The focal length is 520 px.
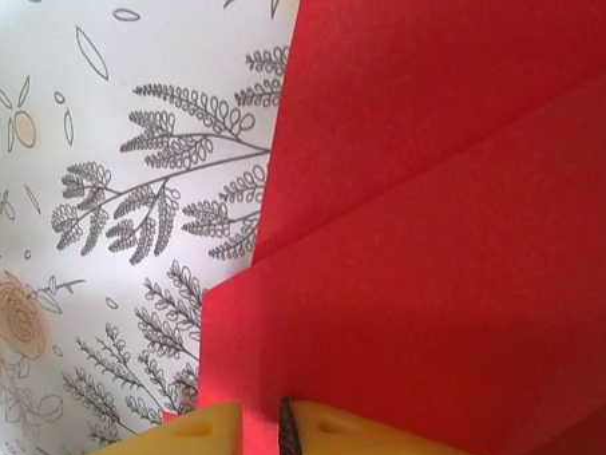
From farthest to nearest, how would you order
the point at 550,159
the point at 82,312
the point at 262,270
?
the point at 82,312
the point at 262,270
the point at 550,159

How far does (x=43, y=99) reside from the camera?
11.8 centimetres

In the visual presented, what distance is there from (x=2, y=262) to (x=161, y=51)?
9.7cm

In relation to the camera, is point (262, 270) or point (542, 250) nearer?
point (542, 250)

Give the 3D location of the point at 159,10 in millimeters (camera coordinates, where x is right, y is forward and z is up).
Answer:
(-26, 92, 39)

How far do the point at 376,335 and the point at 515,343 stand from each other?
0.065 feet

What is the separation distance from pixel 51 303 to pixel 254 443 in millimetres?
76

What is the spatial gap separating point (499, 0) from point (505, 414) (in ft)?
0.18

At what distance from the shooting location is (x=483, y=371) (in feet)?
0.24

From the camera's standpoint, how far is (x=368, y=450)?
0.07 meters

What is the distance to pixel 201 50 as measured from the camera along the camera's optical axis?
9.0cm

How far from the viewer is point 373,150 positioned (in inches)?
3.01

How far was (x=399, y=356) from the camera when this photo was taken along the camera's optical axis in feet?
0.27

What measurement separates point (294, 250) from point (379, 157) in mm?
22

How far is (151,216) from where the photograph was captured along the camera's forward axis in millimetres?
109

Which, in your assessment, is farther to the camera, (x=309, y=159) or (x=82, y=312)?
(x=82, y=312)

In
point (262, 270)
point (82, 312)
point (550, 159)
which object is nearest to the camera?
point (550, 159)

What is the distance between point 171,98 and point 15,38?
0.169 ft

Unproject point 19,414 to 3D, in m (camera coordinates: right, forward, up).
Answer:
(-0.101, 0.178, -0.067)

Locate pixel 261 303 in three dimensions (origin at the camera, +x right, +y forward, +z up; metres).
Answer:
(-0.008, 0.094, -0.014)

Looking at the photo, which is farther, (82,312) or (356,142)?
(82,312)

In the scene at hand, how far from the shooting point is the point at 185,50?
0.300 feet

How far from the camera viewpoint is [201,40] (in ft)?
0.29
